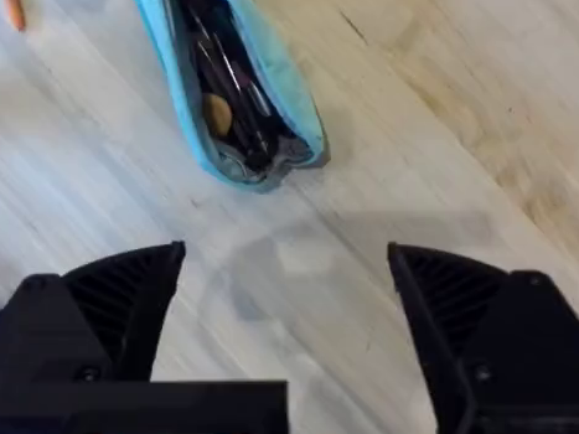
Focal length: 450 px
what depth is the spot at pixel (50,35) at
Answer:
About 16.2 inches from the camera.
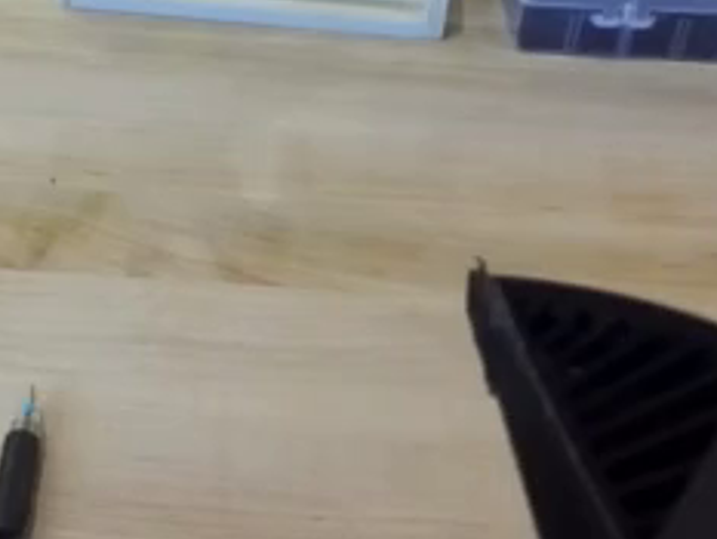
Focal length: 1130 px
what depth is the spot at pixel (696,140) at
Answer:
About 19.3 inches from the camera.
